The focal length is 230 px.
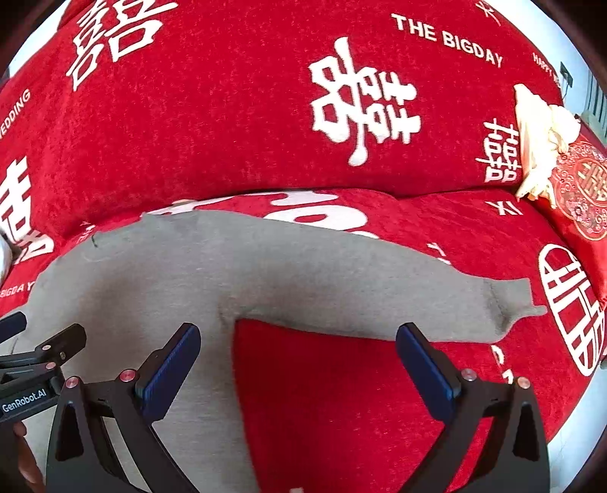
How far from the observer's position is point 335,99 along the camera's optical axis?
263mm

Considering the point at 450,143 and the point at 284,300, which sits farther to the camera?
the point at 450,143

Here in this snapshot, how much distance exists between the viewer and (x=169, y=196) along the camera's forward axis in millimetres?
323

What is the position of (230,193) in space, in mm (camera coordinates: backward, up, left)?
(-349, 104, 107)

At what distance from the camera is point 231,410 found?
13.9 centimetres

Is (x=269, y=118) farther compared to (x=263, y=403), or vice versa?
(x=269, y=118)

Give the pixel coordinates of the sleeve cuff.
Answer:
(508, 303)

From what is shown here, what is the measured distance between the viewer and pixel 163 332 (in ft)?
0.591

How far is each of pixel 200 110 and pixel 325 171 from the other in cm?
20.0

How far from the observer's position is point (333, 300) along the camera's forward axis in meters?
0.206

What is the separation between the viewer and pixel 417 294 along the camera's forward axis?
21.5cm

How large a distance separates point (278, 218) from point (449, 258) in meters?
0.249

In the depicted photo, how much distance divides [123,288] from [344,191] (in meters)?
0.351

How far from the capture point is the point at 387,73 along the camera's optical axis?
257 millimetres

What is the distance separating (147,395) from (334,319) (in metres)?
0.159

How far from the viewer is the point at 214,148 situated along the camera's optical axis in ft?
0.902

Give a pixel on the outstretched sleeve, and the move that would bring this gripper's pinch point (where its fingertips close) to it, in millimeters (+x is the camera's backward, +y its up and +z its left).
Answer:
(379, 292), offset (-85, 4, -78)

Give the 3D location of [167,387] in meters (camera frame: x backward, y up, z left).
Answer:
(-0.070, -0.050, 0.050)

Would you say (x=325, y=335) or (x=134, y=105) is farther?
(x=134, y=105)
